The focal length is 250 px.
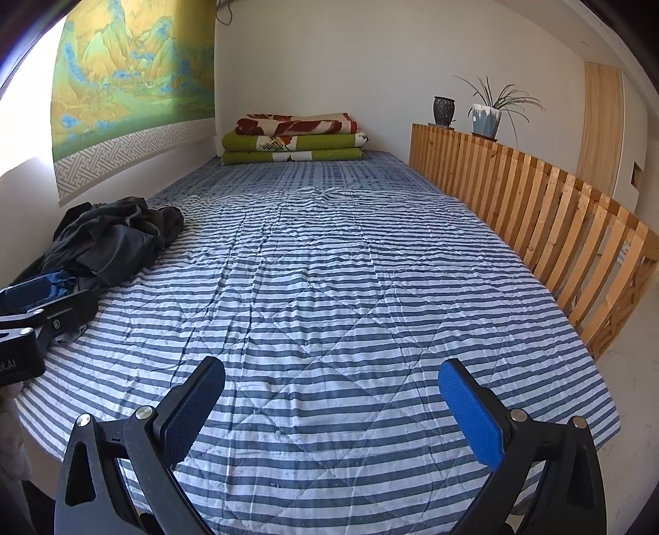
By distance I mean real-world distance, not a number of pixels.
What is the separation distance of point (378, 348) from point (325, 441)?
13.3cm

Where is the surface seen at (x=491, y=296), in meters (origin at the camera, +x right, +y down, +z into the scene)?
(0.281, 0.021, 0.375)

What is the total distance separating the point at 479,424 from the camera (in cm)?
6.8

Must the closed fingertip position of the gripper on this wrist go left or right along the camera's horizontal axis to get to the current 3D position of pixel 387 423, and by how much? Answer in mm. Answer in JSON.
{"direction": "right", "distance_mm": 57}

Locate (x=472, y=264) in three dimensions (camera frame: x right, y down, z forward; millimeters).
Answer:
(288, -41, 454)

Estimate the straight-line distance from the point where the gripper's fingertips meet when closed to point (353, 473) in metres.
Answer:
0.147

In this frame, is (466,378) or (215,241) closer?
(466,378)

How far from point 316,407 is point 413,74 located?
1.926 meters

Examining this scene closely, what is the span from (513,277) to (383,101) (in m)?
1.545

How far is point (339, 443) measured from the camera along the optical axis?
0.208 m

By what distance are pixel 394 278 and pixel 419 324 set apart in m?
0.105

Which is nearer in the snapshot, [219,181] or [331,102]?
[219,181]

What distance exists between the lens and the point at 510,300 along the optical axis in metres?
0.368

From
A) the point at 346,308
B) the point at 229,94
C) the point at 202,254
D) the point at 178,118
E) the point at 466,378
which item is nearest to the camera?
the point at 466,378

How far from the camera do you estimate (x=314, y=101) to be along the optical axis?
1.369 metres

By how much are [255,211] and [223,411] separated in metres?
0.549

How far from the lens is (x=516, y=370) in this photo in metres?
0.256

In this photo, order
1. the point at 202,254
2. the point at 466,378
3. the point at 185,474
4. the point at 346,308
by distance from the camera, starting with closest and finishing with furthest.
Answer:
the point at 466,378 → the point at 185,474 → the point at 346,308 → the point at 202,254

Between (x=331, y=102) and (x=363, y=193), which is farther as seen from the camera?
(x=331, y=102)

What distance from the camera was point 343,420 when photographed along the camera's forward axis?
0.228m

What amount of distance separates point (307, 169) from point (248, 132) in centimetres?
45.3

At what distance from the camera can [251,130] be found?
3.774 feet

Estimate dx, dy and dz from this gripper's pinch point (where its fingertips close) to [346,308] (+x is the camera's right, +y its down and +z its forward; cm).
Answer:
(2.2, -0.4, 22.9)

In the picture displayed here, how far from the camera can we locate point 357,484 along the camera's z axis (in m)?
0.174

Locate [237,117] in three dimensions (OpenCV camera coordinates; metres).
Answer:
(-0.637, -1.157, 1.392)

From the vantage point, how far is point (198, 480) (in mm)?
163

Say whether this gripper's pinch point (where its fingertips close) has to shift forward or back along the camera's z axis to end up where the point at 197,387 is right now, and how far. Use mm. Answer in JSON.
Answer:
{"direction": "back", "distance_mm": 46}
